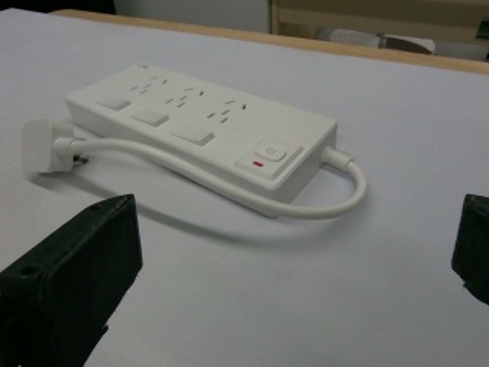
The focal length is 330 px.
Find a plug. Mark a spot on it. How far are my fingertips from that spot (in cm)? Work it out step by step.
Where the fingertips would meet: at (291, 202), depth ≈ 11.2 cm
Plug: at (46, 159), depth ≈ 21.7 cm
Forward = object depth − fingertip depth = 21.7 − 11.2 = 10.5 cm
Right of the fingertips ≈ -15.2 cm
Down from the fingertips ≈ -2.2 cm
Distance = √(forward² + right² + down²) = √(10.5² + (-15.2)² + (-2.2)²) = 18.6 cm
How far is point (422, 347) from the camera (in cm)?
14.2
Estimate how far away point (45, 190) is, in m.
0.226
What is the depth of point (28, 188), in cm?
22.8
